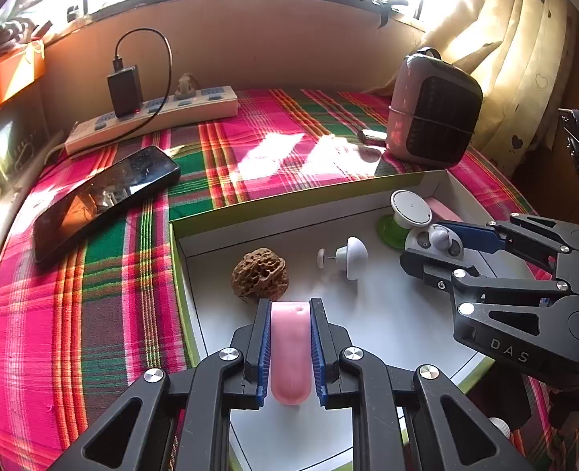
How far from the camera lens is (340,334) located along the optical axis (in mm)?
88

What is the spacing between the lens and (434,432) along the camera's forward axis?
1.54 inches

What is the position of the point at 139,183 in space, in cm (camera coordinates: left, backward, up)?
(13.0, -18.4, 4.6)

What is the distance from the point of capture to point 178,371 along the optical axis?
0.109 metres

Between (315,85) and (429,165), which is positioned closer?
(429,165)

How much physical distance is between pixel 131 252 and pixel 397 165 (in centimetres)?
27.4

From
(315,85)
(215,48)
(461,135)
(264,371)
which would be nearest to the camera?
(264,371)

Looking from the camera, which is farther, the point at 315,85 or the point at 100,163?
the point at 315,85

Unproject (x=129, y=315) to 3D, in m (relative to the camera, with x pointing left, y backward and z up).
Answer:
(0.099, -0.124, -0.048)

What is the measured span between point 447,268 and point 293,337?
95mm

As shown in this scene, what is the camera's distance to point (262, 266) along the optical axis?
0.125 metres

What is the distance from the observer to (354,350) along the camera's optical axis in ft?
0.252

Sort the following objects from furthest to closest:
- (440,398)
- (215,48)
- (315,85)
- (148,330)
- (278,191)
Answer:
1. (315,85)
2. (215,48)
3. (278,191)
4. (148,330)
5. (440,398)

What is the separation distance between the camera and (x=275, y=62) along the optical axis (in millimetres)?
388

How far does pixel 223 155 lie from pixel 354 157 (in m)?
0.137

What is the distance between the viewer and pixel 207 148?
241mm

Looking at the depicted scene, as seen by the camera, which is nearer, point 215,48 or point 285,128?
point 285,128

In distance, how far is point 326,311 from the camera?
14.0 cm

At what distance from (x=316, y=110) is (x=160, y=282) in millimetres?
325

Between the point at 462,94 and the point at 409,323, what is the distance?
0.798 ft

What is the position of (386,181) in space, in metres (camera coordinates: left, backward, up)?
(-0.074, -0.177, 0.042)

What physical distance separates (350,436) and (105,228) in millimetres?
223

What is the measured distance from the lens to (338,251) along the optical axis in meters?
0.147
